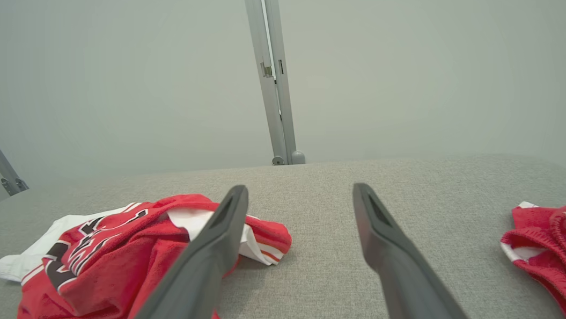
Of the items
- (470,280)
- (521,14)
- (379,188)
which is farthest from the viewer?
(521,14)

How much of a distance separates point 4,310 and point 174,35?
2.033 feet

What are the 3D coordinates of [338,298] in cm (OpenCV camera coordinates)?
(4.8, 12.1, 22.2)

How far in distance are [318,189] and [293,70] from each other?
408mm

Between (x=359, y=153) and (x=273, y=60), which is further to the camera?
(x=359, y=153)

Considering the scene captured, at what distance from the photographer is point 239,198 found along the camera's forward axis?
0.321 ft

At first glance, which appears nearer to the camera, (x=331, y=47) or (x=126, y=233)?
(x=126, y=233)

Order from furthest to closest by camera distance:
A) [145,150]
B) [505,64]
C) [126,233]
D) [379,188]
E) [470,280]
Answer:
[145,150], [505,64], [379,188], [470,280], [126,233]

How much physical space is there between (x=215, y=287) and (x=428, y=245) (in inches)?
10.05

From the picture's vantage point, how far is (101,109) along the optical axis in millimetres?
784

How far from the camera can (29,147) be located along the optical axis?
88.0 centimetres

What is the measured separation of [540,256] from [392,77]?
1.744ft

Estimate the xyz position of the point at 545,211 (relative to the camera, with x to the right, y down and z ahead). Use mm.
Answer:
(267, 52, 250)

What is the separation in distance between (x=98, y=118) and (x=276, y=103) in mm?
539

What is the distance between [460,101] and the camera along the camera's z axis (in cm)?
65.6

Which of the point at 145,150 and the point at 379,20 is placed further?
the point at 145,150

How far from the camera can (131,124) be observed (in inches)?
31.31

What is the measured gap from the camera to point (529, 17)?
55.4 centimetres

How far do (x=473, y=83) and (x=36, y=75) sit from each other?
1184 mm

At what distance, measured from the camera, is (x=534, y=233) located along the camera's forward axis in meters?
0.211

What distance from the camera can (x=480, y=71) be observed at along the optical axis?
61.9 centimetres

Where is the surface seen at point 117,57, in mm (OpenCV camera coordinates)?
(-438, -269, 710)

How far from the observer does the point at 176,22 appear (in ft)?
2.146
